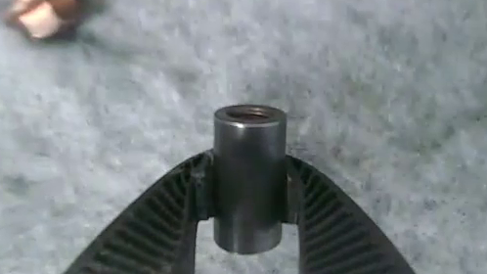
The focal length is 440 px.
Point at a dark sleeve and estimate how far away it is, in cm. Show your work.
Pixel: (247, 175)
Opposite edges: (248, 105), (250, 253)
Apparent size = √((250 − 248)² + (253 − 105)²) = 148 px
Real size ≈ 3.8 cm
Depth = focal length × real size / apparent size = 440 × 3.8 / 148 = 11.3 cm
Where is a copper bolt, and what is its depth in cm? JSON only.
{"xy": [42, 11], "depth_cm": 11.3}
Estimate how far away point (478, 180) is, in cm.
14.4
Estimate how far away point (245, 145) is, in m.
0.107
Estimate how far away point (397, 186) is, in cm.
14.3
